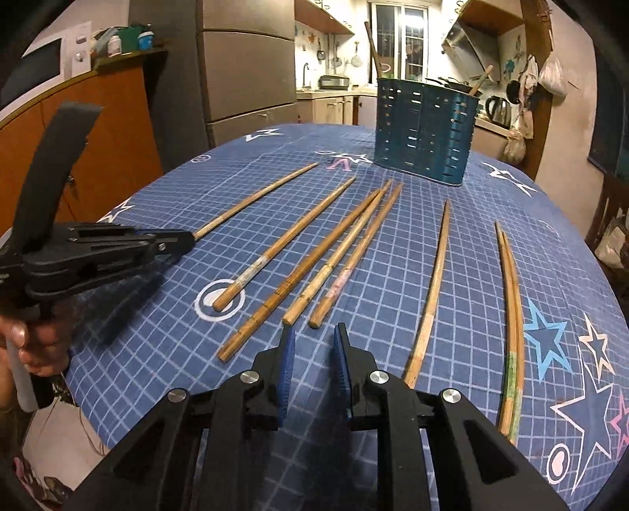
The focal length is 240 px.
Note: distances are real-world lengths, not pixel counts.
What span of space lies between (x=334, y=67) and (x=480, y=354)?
11.446 feet

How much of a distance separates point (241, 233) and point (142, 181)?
0.80m

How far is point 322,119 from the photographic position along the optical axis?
4.940 feet

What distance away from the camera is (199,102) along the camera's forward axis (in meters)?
0.60

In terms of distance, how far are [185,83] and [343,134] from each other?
607 mm

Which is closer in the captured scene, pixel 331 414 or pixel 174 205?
pixel 331 414

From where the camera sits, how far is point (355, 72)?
2.38 metres

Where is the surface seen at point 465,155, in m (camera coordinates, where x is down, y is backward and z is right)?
(-0.157, -0.261, 0.212)

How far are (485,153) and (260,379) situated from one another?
163.3 centimetres

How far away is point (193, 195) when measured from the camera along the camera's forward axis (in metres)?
0.28

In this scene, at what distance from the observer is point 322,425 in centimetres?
9.5

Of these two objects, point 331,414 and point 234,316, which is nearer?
point 331,414

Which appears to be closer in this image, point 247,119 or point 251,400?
point 251,400

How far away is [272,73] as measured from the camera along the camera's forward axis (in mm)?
763

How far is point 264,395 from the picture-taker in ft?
0.23

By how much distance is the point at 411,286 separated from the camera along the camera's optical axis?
15.8 cm

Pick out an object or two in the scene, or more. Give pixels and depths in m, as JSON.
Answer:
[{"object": "holder", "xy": [424, 130], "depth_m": 0.265}]

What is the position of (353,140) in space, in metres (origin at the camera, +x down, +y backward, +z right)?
(-0.275, -0.465, 0.086)
